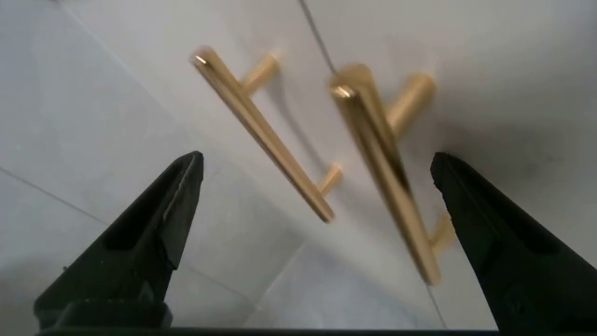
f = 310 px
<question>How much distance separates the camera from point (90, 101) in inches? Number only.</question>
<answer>17.4</answer>
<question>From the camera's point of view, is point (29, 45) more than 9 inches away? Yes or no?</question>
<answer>yes</answer>
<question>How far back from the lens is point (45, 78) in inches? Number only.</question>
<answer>15.6</answer>
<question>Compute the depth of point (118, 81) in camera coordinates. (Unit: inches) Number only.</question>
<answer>18.1</answer>
